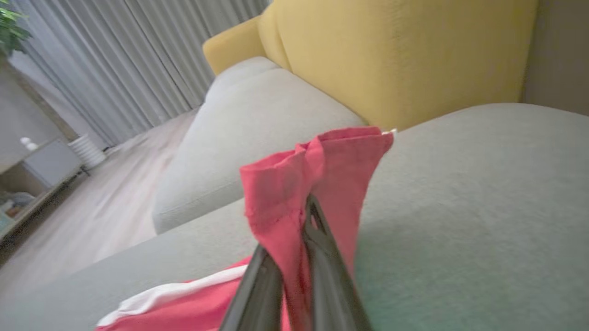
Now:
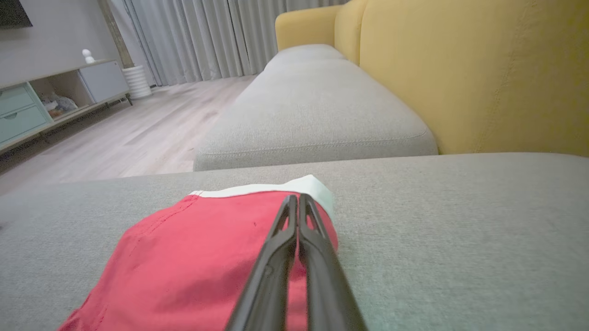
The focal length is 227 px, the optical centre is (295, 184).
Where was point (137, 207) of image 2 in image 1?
[97, 301]
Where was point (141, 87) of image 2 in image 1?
[93, 155]
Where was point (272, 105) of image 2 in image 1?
[212, 142]
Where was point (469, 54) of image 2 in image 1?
[363, 45]
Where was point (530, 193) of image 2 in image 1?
[436, 166]
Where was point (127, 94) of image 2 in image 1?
[82, 167]
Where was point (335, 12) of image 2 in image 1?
[255, 24]
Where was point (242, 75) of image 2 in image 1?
[190, 109]
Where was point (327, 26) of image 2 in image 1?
[253, 39]
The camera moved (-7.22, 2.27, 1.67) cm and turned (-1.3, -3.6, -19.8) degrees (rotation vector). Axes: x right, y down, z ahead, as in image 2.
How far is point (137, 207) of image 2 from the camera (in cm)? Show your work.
In image 1: (97, 301)
Lens distortion: too large to triangulate
Estimated depth ≈ 28.0 cm
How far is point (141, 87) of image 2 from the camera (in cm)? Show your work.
In image 1: (93, 155)
Lens distortion: small
Without the rotation = (93, 155) rotated by (1.3, 3.6, 19.8) degrees = (137, 90)
Shift in x = 137 − 141 = -4 px, too small to triangulate
Estimated depth ≈ 272.1 cm
